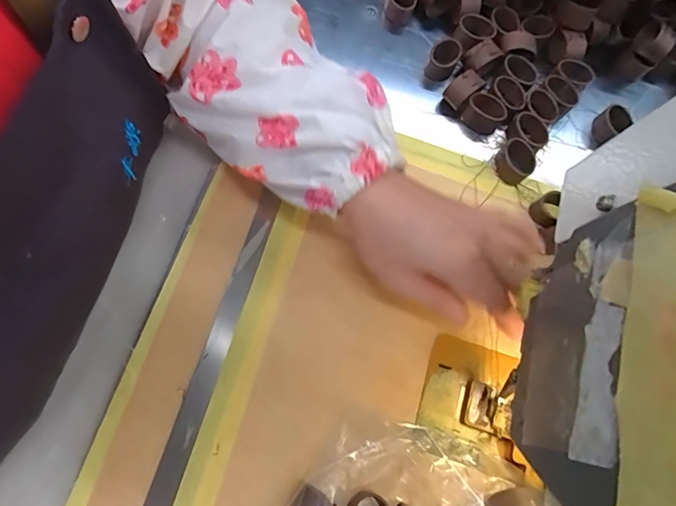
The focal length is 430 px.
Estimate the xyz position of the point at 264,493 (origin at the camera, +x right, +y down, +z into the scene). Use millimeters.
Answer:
(-47, 151, 275)

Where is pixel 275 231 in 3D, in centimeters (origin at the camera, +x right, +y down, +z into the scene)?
(-4.7, -1.6, 32.0)

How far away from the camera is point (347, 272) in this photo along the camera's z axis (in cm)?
31.9

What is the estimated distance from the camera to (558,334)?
17.4 cm

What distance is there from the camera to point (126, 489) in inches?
10.28

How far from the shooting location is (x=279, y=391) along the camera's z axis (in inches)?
11.68

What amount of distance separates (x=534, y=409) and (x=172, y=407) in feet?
0.709

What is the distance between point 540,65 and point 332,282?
0.266 m

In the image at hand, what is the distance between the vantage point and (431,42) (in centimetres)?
38.4

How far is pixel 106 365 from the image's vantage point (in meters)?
0.282

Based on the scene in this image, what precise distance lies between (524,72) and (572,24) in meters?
0.061

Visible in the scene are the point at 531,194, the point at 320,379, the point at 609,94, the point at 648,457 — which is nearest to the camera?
the point at 648,457

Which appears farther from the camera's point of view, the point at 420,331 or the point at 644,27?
the point at 644,27

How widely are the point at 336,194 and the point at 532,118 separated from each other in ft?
0.666

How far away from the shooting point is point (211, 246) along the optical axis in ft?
1.029

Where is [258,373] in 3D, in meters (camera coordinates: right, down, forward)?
(-0.055, 0.083, 0.298)

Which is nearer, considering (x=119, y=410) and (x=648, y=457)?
(x=648, y=457)

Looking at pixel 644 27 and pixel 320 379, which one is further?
pixel 644 27

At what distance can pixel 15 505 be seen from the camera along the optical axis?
26.3 cm

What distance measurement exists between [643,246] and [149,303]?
11.00 inches

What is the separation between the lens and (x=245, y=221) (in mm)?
321

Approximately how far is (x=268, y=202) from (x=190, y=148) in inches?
3.02

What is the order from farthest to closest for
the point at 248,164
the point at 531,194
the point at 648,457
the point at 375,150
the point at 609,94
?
the point at 609,94
the point at 531,194
the point at 248,164
the point at 375,150
the point at 648,457
